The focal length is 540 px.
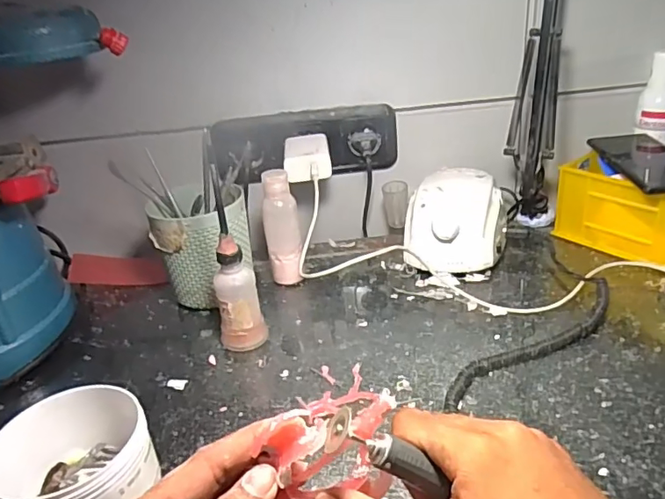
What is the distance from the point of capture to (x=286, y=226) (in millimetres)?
572

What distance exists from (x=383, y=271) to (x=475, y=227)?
0.11 m

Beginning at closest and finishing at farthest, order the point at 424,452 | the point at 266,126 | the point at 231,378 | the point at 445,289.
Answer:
1. the point at 424,452
2. the point at 231,378
3. the point at 445,289
4. the point at 266,126

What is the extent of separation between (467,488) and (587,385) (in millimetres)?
236

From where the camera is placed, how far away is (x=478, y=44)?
2.059 ft

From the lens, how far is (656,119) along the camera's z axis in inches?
25.16

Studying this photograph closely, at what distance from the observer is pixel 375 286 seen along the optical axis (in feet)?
1.91

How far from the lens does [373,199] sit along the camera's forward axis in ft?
2.30

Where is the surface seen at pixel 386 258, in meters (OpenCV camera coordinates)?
(0.063, 0.011, 0.627)

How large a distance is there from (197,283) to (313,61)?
283 mm

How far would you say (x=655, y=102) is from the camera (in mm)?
638

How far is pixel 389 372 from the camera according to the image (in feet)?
1.50

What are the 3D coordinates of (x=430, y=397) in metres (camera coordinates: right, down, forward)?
(0.078, 0.118, 0.426)

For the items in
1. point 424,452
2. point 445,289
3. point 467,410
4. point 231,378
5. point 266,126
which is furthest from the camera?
point 266,126

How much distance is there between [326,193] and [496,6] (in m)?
0.29

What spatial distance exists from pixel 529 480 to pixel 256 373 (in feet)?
0.93

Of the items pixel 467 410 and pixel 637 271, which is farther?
pixel 637 271

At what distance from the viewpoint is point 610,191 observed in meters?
0.57

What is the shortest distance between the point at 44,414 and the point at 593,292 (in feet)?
1.58

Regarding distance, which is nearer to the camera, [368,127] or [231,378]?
[231,378]

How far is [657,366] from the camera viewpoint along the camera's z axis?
17.01 inches

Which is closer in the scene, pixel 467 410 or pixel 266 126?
pixel 467 410

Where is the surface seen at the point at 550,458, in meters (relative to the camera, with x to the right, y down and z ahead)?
(0.102, 0.098, 0.249)
